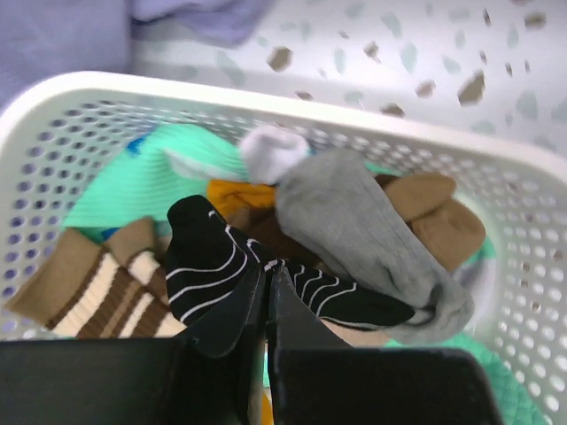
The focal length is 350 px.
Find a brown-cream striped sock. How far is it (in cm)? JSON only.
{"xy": [81, 296], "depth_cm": 23.8}
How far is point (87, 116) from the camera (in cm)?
21.4
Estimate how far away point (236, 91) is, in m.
0.176
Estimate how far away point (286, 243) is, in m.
0.228
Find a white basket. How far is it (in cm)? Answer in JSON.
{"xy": [66, 127], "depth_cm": 21.4}
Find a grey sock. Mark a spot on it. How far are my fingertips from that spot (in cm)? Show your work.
Where the fingertips would meet: pixel (270, 272), depth ≈ 14.8 cm
Grey sock: pixel (333, 208), depth ≈ 20.7 cm
Forward = object depth - fingertip depth = 20.7 - 14.8 = 5.9 cm
Right of the fingertips ≈ 3.5 cm
Down from the fingertips ≈ -2.9 cm
Straight-line distance = sqrt(forward^2 + right^2 + down^2) = sqrt(5.9^2 + 3.5^2 + (-2.9)^2) = 7.4 cm
